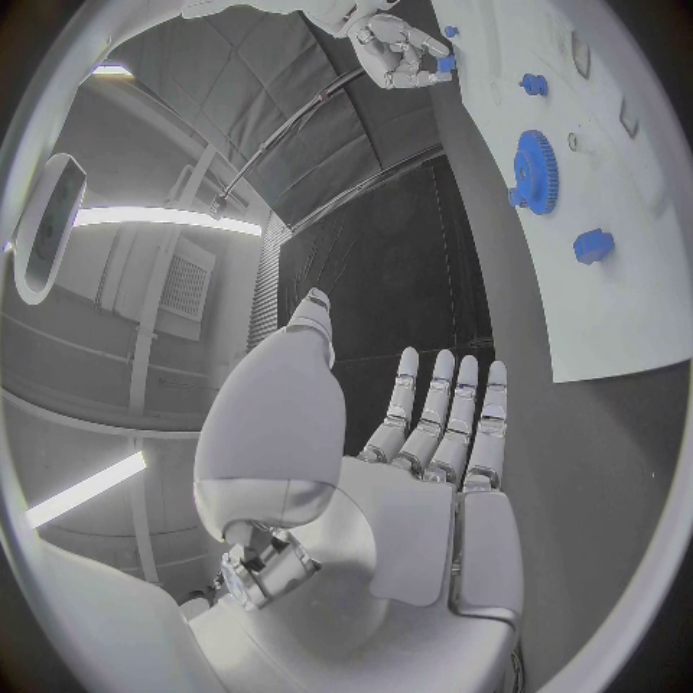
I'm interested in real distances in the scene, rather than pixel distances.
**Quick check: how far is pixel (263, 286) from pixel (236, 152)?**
approximately 100.8 cm

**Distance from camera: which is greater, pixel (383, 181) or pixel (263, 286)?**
pixel (263, 286)

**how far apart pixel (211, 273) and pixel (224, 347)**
approximately 78.3 cm

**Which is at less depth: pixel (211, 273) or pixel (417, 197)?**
pixel (417, 197)

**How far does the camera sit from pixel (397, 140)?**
approximately 88.8 cm

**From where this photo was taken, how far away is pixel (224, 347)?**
approximately 225.9 cm

